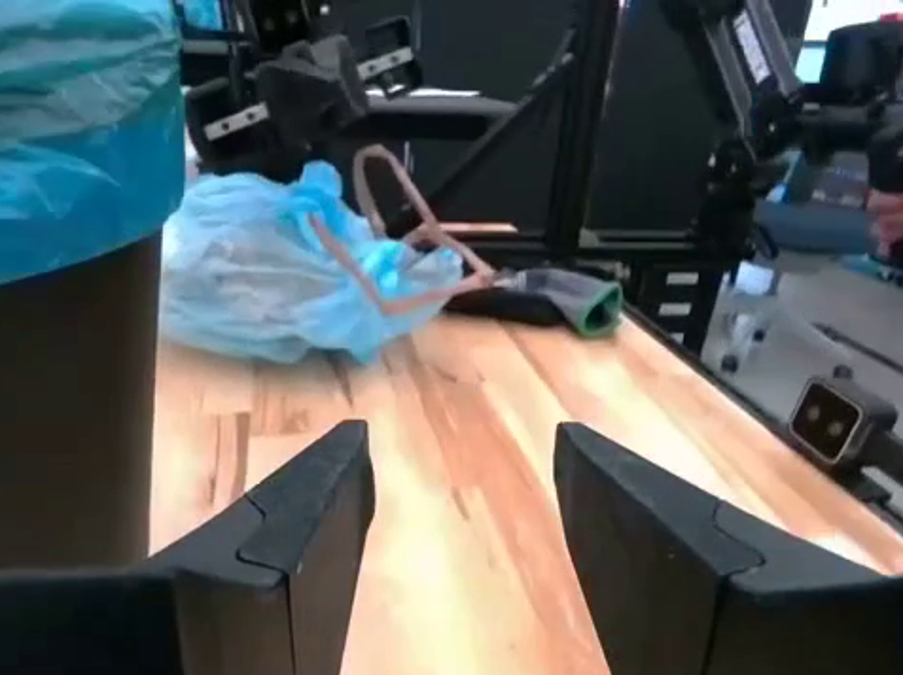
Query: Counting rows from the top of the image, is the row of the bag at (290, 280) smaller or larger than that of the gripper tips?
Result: smaller
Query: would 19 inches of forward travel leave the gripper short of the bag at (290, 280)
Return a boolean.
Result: false
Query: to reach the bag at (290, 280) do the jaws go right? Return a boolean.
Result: false
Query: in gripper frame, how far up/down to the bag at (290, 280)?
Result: down 2.2 inches
